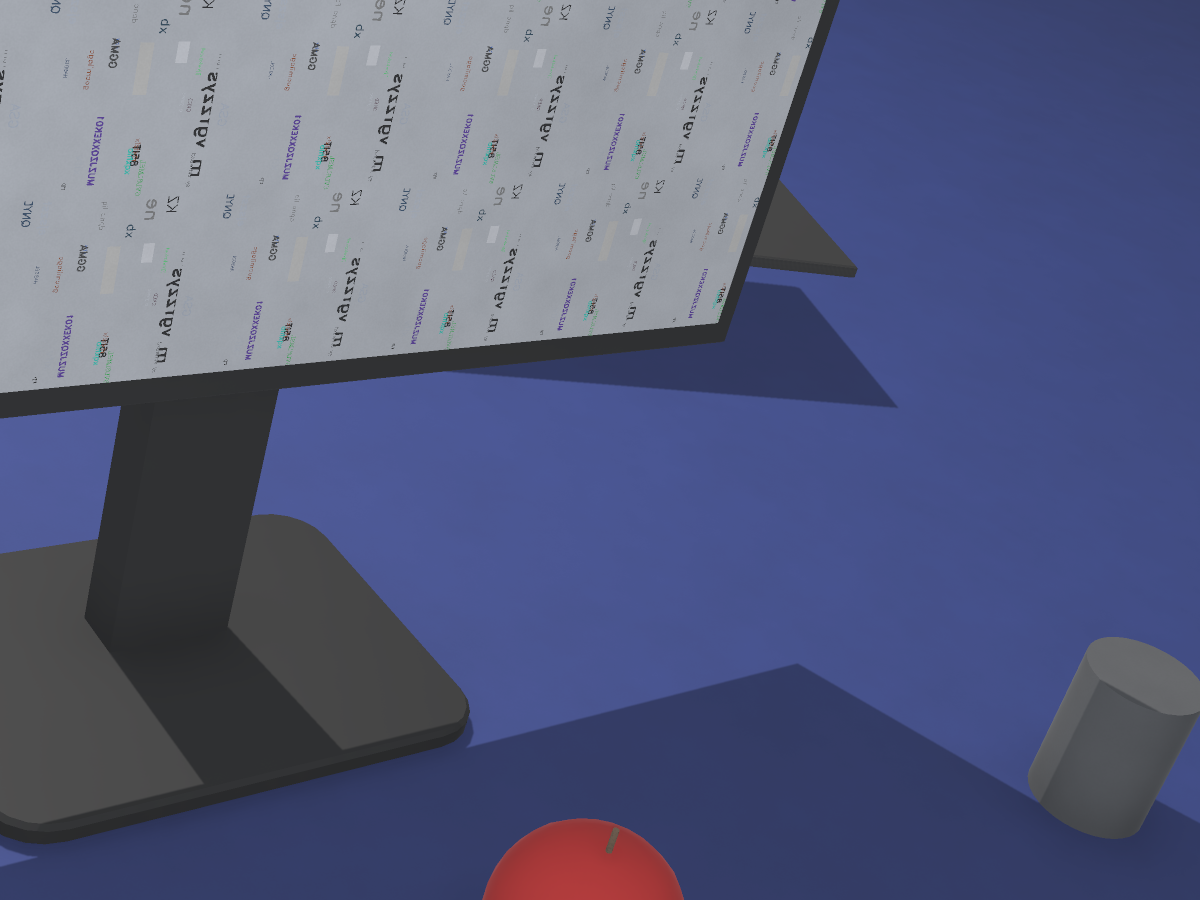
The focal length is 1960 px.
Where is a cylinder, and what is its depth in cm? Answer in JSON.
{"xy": [1115, 737], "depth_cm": 88.7}
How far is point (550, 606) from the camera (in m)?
0.953
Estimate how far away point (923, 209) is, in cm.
159.6
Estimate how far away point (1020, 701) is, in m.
0.994
